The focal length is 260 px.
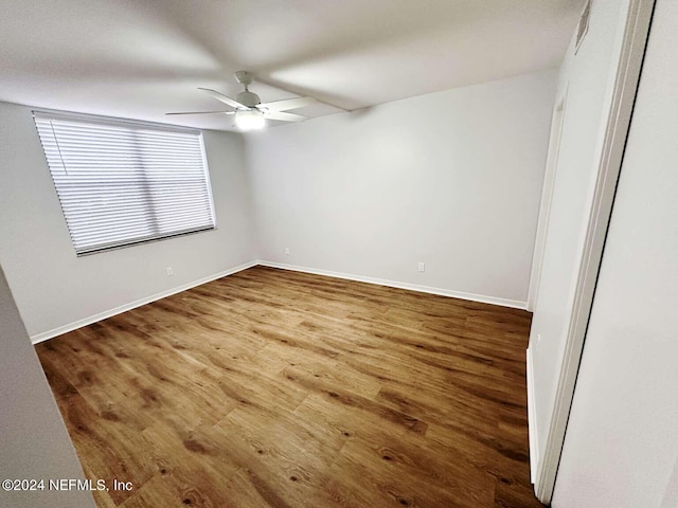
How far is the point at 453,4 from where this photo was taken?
4.50 feet

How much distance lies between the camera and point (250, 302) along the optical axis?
11.5 feet

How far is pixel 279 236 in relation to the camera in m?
4.74

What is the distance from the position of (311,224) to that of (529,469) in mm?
3628

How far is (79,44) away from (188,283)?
3169 millimetres

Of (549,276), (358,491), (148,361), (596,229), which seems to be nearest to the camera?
(596,229)

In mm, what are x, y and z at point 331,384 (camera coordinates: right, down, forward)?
(-60, 982, 1983)

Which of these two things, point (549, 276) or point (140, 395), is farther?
point (140, 395)

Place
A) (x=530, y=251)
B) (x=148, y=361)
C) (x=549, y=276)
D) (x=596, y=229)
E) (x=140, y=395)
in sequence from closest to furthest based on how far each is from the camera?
1. (x=596, y=229)
2. (x=549, y=276)
3. (x=140, y=395)
4. (x=148, y=361)
5. (x=530, y=251)

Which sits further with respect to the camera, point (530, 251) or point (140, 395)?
point (530, 251)

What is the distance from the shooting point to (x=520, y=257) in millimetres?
2840

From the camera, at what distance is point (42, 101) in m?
2.44

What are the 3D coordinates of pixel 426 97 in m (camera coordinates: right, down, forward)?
(0.97, -1.74, 2.95)

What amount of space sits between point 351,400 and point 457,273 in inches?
82.9

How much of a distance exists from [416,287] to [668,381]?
313cm

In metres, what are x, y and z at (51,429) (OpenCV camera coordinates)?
(-0.68, 0.41, 0.63)

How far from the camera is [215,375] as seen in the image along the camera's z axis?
2.14 meters

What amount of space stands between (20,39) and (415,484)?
3094 mm

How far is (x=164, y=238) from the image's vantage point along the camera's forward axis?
3.76 metres

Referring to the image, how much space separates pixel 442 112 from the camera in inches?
114

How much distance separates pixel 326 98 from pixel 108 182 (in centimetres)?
279

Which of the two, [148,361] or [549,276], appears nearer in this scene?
[549,276]

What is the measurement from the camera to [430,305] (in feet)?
10.3
